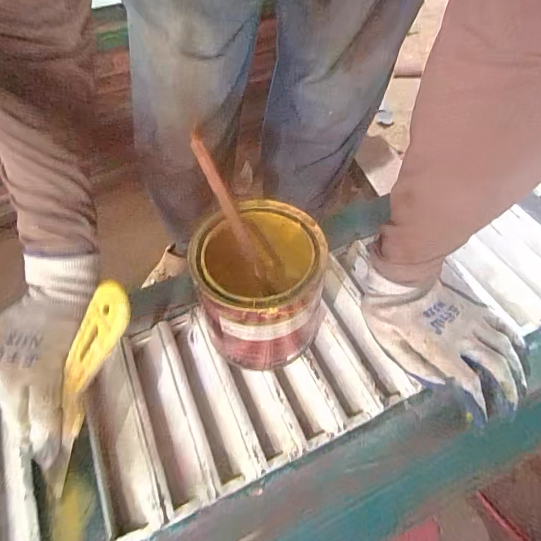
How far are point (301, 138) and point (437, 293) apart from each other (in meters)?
0.413

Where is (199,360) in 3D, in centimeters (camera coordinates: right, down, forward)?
(-7.2, 9.1, 40.2)

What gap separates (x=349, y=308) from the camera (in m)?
0.429

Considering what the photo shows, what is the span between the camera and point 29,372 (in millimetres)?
289

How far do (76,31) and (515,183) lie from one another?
310mm

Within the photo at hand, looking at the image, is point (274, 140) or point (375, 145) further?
point (375, 145)

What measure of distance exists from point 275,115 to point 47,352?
575 millimetres

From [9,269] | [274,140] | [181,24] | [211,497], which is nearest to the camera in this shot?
[211,497]

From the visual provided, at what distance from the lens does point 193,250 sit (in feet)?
1.065

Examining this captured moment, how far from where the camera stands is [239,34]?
0.503m

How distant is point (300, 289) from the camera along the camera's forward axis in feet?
1.001

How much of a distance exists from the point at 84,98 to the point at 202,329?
236mm

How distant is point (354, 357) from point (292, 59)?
0.473m

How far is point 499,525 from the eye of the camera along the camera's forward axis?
26.76 inches

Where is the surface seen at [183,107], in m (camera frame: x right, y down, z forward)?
(-0.127, -0.236, 0.557)

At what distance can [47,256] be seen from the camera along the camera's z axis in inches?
12.34

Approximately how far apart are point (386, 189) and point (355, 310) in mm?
645

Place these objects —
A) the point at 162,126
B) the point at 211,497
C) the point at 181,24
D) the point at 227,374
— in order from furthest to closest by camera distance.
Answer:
the point at 162,126 → the point at 181,24 → the point at 227,374 → the point at 211,497

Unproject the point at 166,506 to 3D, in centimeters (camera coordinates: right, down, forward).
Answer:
(-8.4, 18.9, 32.3)

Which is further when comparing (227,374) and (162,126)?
(162,126)

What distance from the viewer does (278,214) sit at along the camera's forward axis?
1.138 ft

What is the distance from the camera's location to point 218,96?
21.42 inches

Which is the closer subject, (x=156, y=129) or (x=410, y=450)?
(x=410, y=450)
